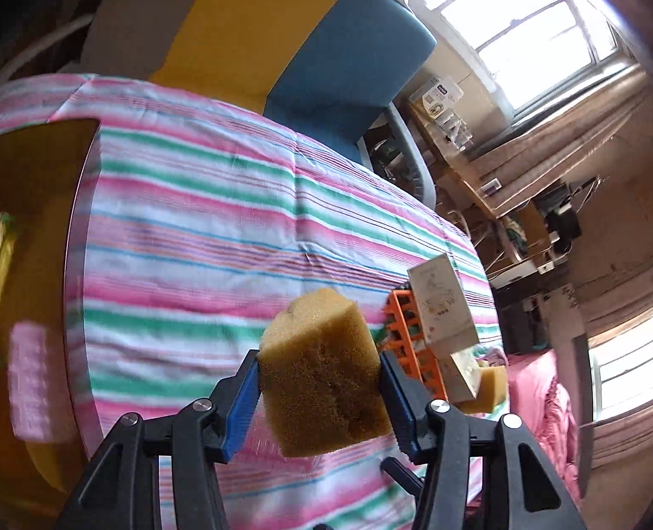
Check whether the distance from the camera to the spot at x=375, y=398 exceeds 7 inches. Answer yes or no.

No

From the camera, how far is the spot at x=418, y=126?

Approximately 34.7 inches

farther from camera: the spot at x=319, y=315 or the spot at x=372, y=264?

The spot at x=372, y=264

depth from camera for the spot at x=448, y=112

Approximately 40.1 inches

